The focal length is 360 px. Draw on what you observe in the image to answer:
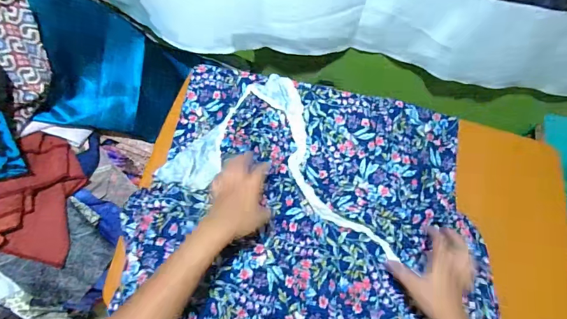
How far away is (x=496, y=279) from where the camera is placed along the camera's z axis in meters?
0.680

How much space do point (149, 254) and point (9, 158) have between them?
0.324 meters

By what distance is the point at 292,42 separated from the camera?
813 mm

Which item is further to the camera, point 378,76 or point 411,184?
point 378,76

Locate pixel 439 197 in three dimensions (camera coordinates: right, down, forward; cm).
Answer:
(27.8, 6.7, 63.9)

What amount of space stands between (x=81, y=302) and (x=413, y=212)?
2.373 ft

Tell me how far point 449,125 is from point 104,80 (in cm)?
74.9

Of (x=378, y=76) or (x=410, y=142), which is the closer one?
(x=410, y=142)

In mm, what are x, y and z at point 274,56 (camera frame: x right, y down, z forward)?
(-24, -288, 996)

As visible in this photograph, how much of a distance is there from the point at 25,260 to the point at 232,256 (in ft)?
1.425

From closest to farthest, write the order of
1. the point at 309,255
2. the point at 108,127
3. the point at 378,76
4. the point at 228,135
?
the point at 309,255, the point at 228,135, the point at 108,127, the point at 378,76

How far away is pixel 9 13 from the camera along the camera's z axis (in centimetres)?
60.5

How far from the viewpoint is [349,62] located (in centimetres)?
98.9

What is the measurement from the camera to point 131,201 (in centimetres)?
60.2

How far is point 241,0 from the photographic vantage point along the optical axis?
2.416 feet

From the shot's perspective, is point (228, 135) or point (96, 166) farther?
point (96, 166)

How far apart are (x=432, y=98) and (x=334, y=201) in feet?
2.012

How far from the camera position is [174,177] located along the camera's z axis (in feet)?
1.990

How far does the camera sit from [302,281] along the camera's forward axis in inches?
22.46

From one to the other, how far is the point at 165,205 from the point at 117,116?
0.303m

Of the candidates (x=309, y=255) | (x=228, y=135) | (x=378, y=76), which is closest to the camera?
(x=309, y=255)

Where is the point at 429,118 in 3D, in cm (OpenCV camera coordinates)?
(28.3, -7.9, 69.3)

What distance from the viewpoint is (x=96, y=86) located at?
789 millimetres
